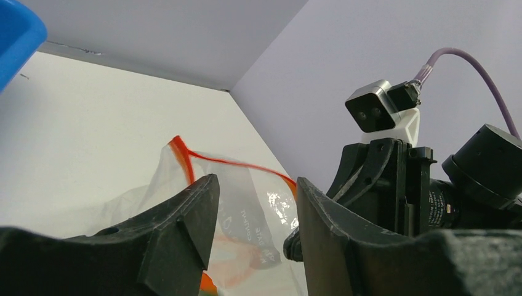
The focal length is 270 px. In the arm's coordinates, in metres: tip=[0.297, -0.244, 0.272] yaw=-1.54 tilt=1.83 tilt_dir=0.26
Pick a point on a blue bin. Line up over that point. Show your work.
Blue bin: at (22, 27)
Spot straight below the gripper: below the picture
Gap right in the picture ~ -0.248 m
Gap up in the picture ~ 0.216 m
Picture right, in the arm's axes = (cos(yaw), sin(yaw)) = (cos(-1.54), sin(-1.54)) = (0.031, -1.000)
Picture up, in the arm's axes = (-sin(yaw), cos(yaw)) = (1.000, 0.031)
Move = gap right * picture right + gap up * picture up = -0.248 * (0.031, -1.000) + 0.216 * (1.000, 0.031) = (0.208, 0.255) m
Goal = tip + move = (0.297, -0.244) + (0.208, 0.255) = (0.505, 0.011) m
Length of the move = sqrt(0.208**2 + 0.255**2) = 0.329 m
Lined up already (within 0.02 m)? 0.329 >= 0.02, so no
